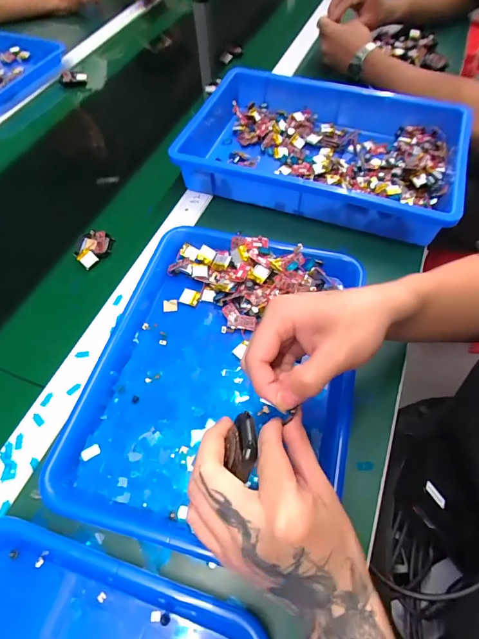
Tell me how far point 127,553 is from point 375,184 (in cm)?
49.8

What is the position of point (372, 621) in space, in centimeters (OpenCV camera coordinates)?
(7.6, 17.3, 21.1)

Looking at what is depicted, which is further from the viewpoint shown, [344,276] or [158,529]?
[344,276]

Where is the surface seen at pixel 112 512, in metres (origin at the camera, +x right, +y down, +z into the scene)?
(-0.106, 0.160, 0.307)

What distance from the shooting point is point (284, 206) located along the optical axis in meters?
0.496

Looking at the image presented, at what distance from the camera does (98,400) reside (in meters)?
0.361

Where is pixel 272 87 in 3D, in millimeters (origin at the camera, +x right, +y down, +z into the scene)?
(53, -369, 587)

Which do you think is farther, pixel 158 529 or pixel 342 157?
pixel 342 157

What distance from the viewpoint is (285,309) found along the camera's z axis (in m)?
0.259

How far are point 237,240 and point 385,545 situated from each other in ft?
1.187

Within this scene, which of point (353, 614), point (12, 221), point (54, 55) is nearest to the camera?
point (353, 614)

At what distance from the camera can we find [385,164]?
1.724 feet

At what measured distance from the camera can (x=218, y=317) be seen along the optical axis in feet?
1.369

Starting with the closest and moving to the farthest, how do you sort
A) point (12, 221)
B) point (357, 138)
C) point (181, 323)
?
point (181, 323), point (357, 138), point (12, 221)

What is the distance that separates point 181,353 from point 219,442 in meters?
0.181

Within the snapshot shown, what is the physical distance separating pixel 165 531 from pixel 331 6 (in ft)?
2.766

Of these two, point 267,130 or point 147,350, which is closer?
point 147,350

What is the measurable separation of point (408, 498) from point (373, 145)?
0.493 m

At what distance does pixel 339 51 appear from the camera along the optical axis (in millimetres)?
719

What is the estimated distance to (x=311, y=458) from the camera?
9.76 inches

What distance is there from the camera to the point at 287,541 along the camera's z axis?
0.193 meters

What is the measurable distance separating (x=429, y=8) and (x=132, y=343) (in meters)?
0.920

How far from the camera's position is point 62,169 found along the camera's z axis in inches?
47.27
